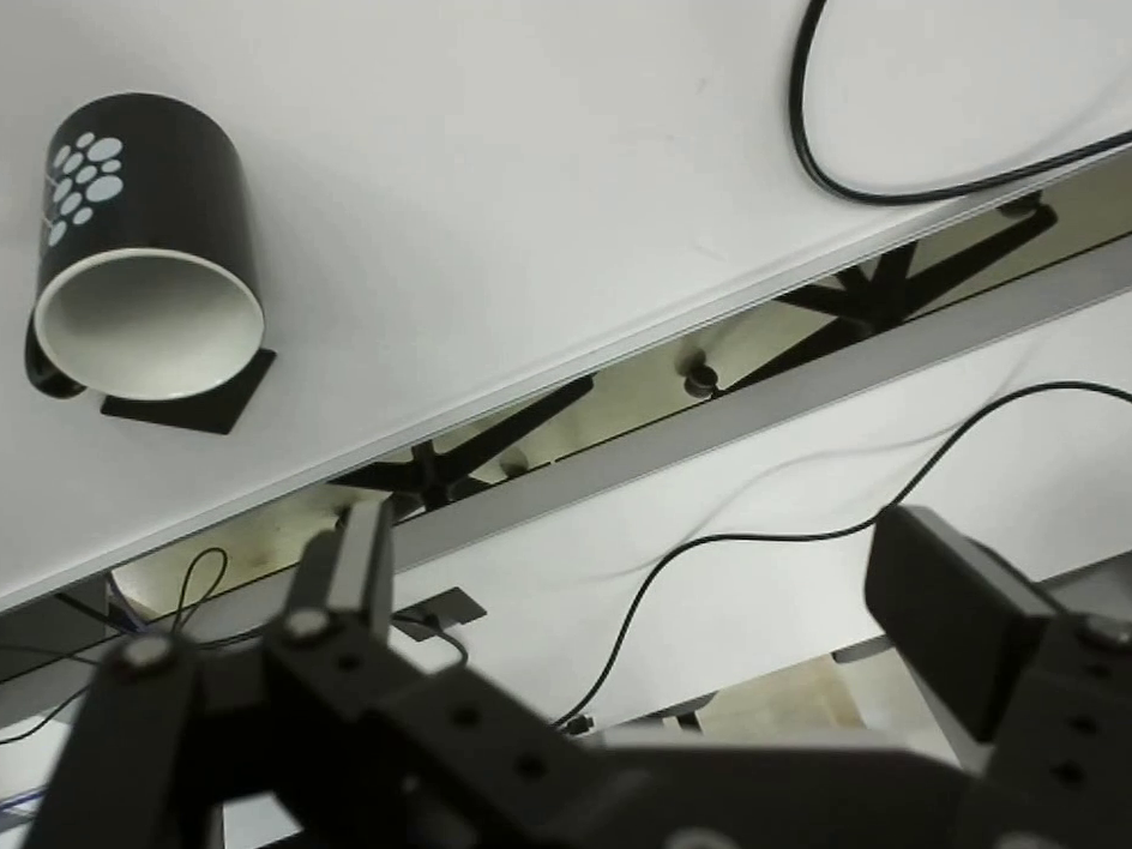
How long do you think the black mug at column 146, row 327 is? In cm, please. Round it. Reply in plain English.
Physically, the black mug at column 146, row 327 is about 12 cm in length.
How far off is the black mug at column 146, row 327 from whoever took this picture? In cm, please. Round it. Reply in plain English.
Judging by eye, the black mug at column 146, row 327 is 36 cm from the camera.
